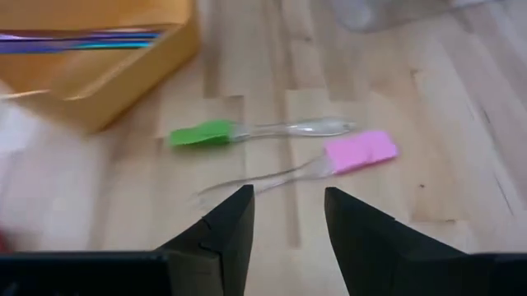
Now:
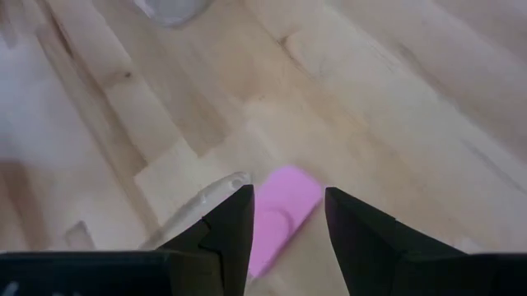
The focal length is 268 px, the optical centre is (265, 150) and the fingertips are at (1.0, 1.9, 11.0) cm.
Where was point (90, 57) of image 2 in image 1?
[289, 18]
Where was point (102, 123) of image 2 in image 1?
[280, 56]
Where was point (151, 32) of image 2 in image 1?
[335, 26]
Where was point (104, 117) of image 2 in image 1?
[283, 53]
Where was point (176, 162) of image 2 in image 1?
[315, 97]
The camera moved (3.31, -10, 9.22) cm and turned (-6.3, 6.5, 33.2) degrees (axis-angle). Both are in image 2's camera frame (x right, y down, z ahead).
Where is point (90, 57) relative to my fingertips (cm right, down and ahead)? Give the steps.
Same point in image 1: (289, 18)
Lens distortion: small
Corrected for the turn = (289, 18) rotated by (6.3, -6.5, -33.2) degrees = (170, -3)
Parallax in x = 170 - 90 = 80 px
Pixels from centre = 170 - 265 = -95 px
Depth = (focal length * move right - pixels from centre * move ahead) / parallax = (268 * 3.31 - (-95) * 9.22) / 80 = (887.08 - (-875.9)) / 80 = 1762.98 / 80 = 22.0 cm
Right of the camera ~ -14.6 cm
Down from the camera ~ -7.7 cm
Offset = (right, down, depth) - fingertips = (-14.6, -7.7, 22.0) - (1.0, 1.9, 11.0) = (-15.6, -9.6, 11.0) cm
Between the fingers? no
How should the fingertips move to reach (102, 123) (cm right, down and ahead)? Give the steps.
Same point in image 1: (280, 56)
Lens distortion: small
Corrected for the turn = (280, 56) rotated by (6.3, -6.5, -33.2) degrees = (185, 38)
Parallax in y = 38 - 123 = -85 px
Pixels from centre = 38 - 150 = -112 px
Depth = (focal length * move down - pixels from centre * move ahead) / parallax = (268 * (-10) - (-112) * 9.22) / (-85) = (-2680 - (-1032.64)) / (-85) = -1647.36 / (-85) = 19.4 cm
Right of the camera ~ -12.0 cm
Down from the camera ~ -2.0 cm
Offset = (right, down, depth) - fingertips = (-12.0, -2.0, 19.4) - (1.0, 1.9, 11.0) = (-13.0, -3.9, 8.4) cm
Between the fingers? no
